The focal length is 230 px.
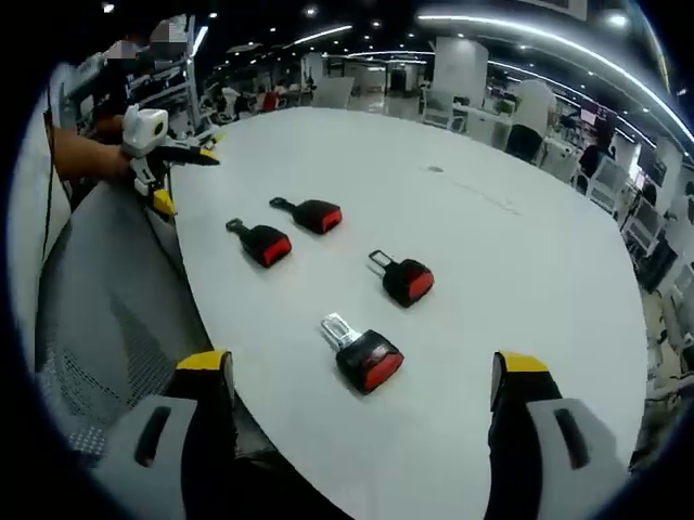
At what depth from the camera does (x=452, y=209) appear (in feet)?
1.518

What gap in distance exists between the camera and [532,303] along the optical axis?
0.267 metres

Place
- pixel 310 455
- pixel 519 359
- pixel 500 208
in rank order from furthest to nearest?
pixel 500 208 → pixel 310 455 → pixel 519 359

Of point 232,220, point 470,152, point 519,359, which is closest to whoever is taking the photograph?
point 519,359

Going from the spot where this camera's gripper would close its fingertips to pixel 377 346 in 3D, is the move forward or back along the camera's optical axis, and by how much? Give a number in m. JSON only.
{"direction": "forward", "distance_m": 0.079}

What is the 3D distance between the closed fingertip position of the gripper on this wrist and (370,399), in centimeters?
9.6

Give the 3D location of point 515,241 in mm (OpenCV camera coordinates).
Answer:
(332, -39, 386)

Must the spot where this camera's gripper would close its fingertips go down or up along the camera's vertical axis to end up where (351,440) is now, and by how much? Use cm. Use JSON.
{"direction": "down", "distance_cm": 9.9}

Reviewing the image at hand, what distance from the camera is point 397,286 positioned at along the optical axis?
0.268 m

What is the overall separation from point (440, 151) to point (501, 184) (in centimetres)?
30.6

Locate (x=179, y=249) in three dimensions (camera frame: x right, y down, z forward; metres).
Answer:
(-0.338, -0.020, 0.355)

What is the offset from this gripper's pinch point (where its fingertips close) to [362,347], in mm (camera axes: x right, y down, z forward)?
(5, 20, 80)

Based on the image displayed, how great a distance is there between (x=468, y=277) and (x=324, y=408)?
0.261m

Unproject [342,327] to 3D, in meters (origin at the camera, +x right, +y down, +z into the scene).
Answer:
(-0.013, 0.076, 0.251)

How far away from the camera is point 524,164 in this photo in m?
0.933

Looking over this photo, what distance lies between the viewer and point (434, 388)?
0.638 feet

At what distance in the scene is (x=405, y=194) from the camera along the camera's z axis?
0.506 meters

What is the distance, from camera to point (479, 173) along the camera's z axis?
0.675 metres

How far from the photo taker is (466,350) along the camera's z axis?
224 mm

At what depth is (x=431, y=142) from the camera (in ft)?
2.953

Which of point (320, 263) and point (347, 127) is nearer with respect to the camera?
point (320, 263)

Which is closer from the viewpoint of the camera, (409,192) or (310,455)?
(310,455)

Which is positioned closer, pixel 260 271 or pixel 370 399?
pixel 370 399

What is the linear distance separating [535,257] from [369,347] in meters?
0.381

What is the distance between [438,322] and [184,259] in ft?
1.374

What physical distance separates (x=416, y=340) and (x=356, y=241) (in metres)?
0.191

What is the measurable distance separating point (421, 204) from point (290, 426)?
18.11 inches
